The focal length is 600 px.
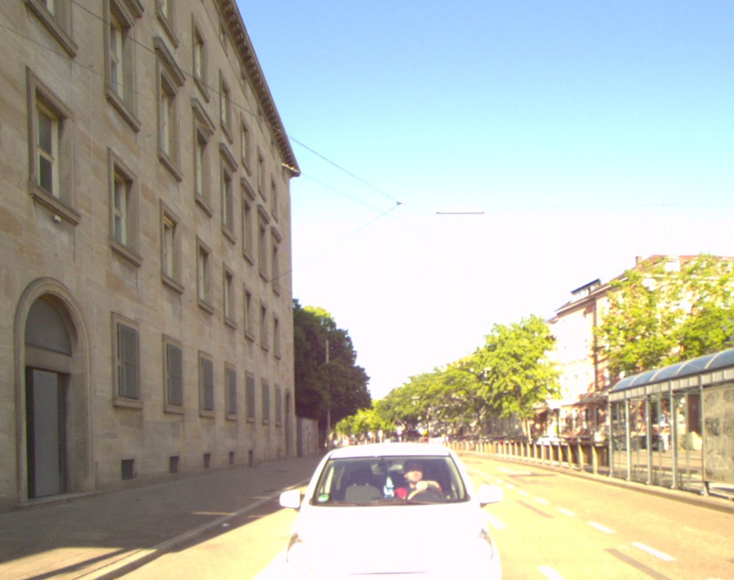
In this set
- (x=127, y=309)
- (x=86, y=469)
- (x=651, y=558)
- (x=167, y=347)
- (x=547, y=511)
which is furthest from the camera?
(x=167, y=347)

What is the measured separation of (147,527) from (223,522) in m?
1.48

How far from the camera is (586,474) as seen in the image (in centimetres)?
1917

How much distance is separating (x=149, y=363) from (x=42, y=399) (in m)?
5.20

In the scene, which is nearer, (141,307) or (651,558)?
(651,558)

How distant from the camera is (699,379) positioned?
11.9m

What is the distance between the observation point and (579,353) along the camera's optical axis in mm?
65052

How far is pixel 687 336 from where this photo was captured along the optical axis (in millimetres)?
40398

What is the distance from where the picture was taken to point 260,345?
32380mm

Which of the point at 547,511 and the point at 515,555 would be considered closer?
the point at 515,555

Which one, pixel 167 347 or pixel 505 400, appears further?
pixel 505 400

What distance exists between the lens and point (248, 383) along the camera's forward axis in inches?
1146

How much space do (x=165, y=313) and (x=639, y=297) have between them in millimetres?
35667

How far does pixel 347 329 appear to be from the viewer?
62.7 metres

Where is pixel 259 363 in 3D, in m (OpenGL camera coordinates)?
(-5.50, -3.87, -31.71)

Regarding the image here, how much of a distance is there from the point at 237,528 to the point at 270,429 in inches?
880

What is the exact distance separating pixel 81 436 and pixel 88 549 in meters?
6.22

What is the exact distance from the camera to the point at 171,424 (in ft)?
63.3

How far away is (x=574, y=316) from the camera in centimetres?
6716

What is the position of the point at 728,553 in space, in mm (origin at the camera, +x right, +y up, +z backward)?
(4683, -3319, -7008)

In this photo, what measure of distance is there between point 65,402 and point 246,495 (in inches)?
197

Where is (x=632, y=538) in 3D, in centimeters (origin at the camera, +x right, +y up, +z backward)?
(400, -364, -825)

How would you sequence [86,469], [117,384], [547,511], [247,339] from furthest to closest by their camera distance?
[247,339] → [117,384] → [86,469] → [547,511]
